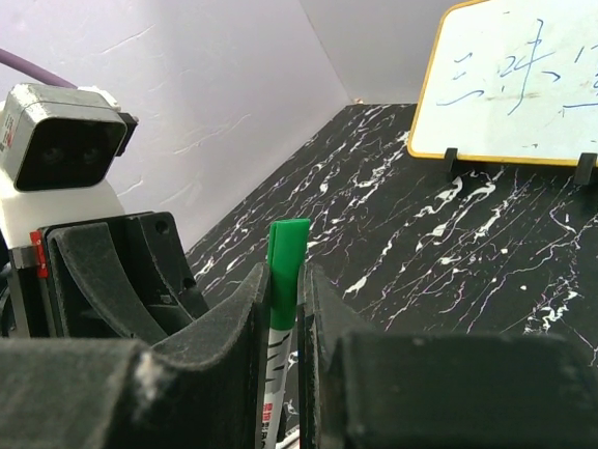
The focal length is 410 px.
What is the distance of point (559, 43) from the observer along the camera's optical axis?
421 mm

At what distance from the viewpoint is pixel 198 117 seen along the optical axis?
2.408 feet

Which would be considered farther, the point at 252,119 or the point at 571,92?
the point at 252,119

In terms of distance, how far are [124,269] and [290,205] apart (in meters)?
0.479

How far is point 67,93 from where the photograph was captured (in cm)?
17.7

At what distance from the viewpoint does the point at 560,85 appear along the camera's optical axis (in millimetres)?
411

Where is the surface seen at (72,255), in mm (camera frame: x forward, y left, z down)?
(165, 91, 12)

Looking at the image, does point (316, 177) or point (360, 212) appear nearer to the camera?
point (360, 212)

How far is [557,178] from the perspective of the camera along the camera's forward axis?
0.416m

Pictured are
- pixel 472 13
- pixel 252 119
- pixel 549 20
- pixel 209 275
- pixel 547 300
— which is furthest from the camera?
pixel 252 119

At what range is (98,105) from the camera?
0.185 meters

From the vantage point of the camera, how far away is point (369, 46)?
73.2 cm

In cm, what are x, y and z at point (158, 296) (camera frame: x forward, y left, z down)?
(19.5, 6.7, 3.4)

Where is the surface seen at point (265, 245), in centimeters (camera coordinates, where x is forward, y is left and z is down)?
(61.7, 4.9, 3.1)

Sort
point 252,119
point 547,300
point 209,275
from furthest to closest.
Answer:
point 252,119 > point 209,275 > point 547,300

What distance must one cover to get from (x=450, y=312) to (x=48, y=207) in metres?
0.322

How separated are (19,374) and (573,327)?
36.1 centimetres

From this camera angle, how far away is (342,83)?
0.869 m

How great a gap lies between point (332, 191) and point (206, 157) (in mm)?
264

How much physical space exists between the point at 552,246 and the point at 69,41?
2.259 feet

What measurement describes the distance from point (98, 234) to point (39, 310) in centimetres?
4.2

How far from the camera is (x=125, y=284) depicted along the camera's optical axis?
177 mm

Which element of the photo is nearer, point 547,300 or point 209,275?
point 547,300
